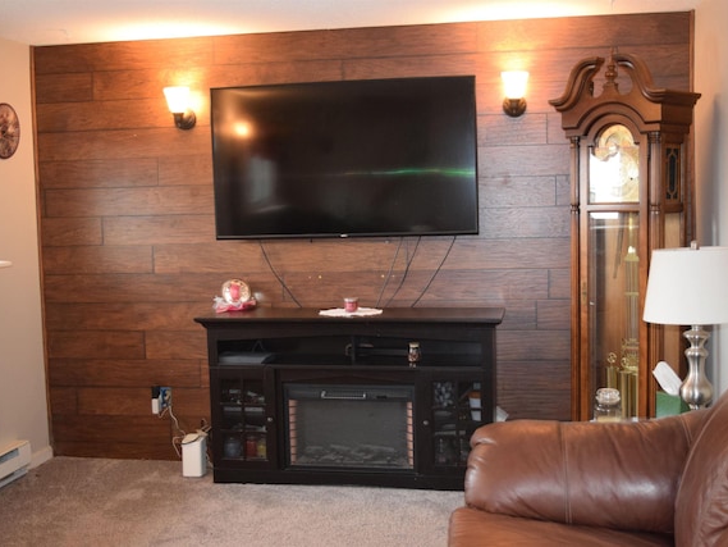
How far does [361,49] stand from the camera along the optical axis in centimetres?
452

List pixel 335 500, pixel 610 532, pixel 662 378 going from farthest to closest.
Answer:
pixel 335 500
pixel 662 378
pixel 610 532

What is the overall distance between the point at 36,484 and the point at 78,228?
4.43 feet

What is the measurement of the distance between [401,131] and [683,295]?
189cm

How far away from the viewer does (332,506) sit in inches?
160

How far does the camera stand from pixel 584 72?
12.7 ft

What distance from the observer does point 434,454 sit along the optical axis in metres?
4.22

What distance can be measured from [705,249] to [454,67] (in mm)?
1929

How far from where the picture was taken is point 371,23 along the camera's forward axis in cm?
445

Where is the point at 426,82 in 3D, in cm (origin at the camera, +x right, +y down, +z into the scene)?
(31, -93, 436)

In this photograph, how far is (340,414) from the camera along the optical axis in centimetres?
435

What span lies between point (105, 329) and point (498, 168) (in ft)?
7.47

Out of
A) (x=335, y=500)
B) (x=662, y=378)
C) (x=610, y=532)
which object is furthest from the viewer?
(x=335, y=500)

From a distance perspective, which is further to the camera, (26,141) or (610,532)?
(26,141)

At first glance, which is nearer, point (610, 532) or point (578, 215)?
point (610, 532)

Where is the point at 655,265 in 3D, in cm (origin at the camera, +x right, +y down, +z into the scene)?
(98, -3, 300)

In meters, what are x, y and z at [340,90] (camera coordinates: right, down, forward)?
(-0.11, -0.91, 4.44)

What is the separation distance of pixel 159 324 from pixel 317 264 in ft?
3.07

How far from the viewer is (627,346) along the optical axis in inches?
156

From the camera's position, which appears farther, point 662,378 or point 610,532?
point 662,378

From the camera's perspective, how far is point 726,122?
378cm

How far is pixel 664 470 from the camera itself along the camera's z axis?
256cm

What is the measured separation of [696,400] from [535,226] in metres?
1.53
